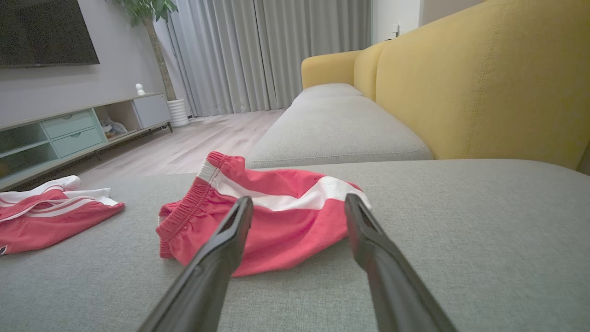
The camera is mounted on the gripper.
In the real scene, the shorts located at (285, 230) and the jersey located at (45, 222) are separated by 37.8 centimetres, point to point.
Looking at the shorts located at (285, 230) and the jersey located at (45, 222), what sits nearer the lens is the shorts.
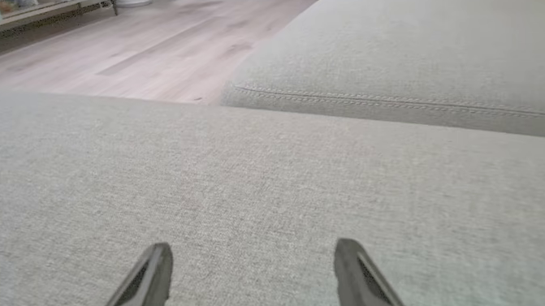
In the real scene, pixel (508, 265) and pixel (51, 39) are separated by 272.3 centimetres, point to point.
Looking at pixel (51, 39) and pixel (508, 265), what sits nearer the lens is pixel (508, 265).
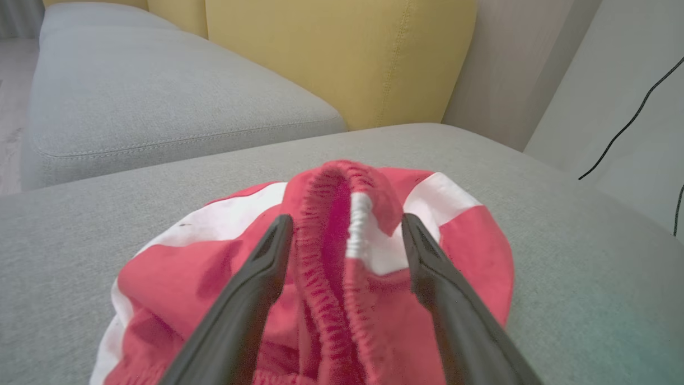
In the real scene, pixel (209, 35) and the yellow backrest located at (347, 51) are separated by 95.1 centimetres, point to point.
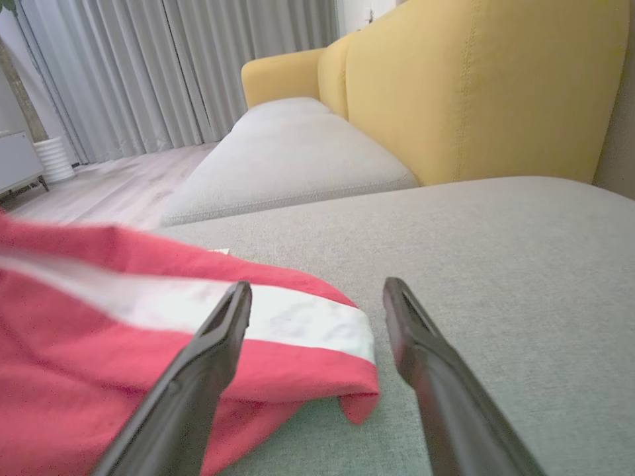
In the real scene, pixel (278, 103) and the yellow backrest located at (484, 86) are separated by 202.1 centimetres, point to point.
